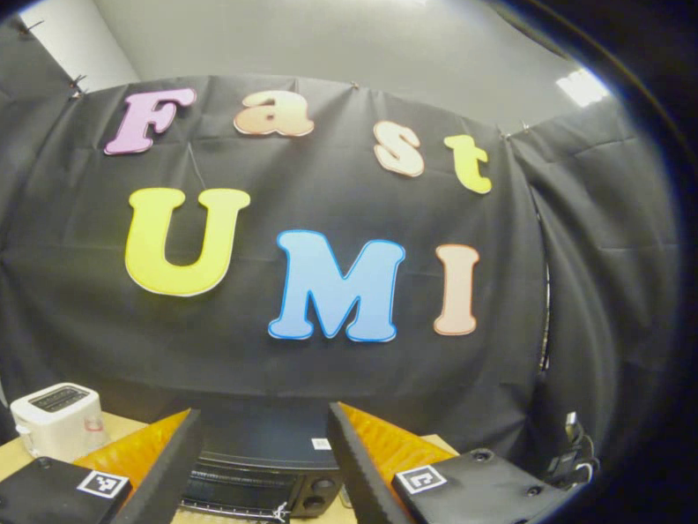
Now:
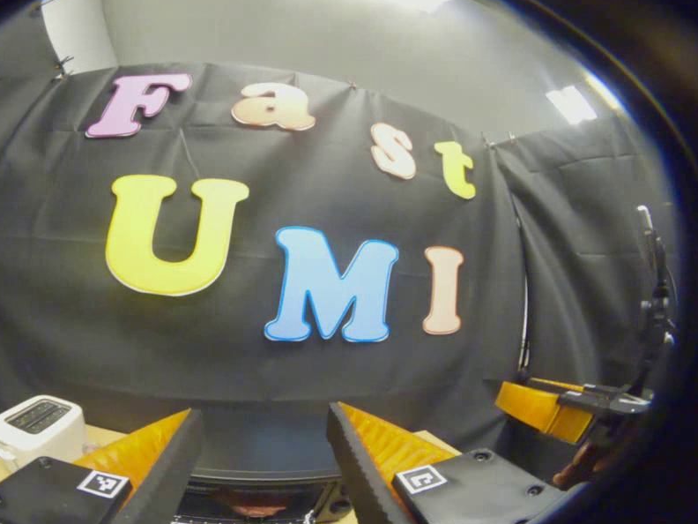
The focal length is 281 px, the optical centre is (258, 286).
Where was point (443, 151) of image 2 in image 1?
[454, 145]
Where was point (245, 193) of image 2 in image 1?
[247, 200]
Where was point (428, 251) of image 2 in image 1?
[440, 250]
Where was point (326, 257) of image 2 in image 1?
[328, 258]
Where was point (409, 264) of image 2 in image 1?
[418, 263]
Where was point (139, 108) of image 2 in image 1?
[150, 125]
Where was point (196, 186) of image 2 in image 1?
[202, 196]
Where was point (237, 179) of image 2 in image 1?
[240, 187]
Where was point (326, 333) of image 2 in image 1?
[329, 332]
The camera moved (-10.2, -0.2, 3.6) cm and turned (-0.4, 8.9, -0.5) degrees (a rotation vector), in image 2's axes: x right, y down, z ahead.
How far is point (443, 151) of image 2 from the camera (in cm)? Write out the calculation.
In image 1: (454, 145)
Lens distortion: too large to triangulate
Estimated depth ≈ 75.0 cm
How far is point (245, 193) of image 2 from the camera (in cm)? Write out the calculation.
In image 1: (247, 200)
Lens distortion: too large to triangulate
Estimated depth ≈ 67.2 cm
